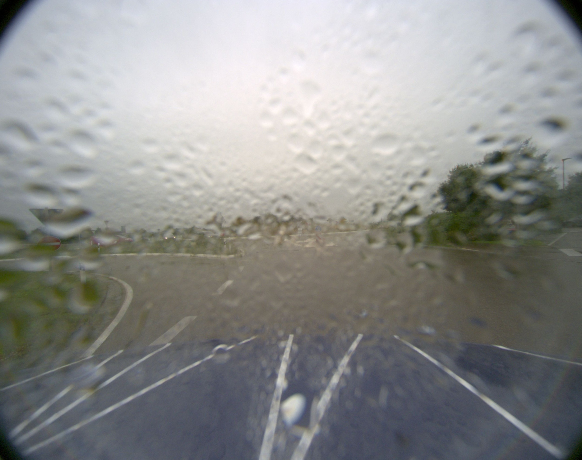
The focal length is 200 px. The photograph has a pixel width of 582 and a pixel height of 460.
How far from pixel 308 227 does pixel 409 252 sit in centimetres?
2168

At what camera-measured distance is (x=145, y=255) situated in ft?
60.1

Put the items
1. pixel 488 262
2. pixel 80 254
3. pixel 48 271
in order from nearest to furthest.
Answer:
pixel 488 262
pixel 48 271
pixel 80 254

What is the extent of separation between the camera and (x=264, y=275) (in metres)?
7.97

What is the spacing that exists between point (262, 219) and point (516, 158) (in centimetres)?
4354

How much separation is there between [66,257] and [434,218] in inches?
1484

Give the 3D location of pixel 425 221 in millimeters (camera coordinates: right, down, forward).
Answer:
(13885, -1136, 21275)

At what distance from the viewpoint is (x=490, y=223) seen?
47.8 ft

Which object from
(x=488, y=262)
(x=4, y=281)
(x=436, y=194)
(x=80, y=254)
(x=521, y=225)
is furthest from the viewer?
(x=80, y=254)

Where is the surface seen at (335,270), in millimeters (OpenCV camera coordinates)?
(1654, 1488, 7875)

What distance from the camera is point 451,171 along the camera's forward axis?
767 inches

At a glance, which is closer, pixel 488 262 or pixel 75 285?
pixel 488 262

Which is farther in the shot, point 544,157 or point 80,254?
point 80,254

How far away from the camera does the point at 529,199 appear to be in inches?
474

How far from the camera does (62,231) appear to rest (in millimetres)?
60348

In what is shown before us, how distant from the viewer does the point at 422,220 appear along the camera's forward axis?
24830mm

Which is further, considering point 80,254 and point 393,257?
point 80,254

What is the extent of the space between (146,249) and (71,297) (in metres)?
15.5

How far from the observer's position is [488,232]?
46.5 ft

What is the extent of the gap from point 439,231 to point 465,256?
10.0 m

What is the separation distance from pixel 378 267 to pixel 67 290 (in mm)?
11919

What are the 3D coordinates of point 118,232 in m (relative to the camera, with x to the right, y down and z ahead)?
(-30.65, -0.03, 36.09)

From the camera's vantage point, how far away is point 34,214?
24.7ft
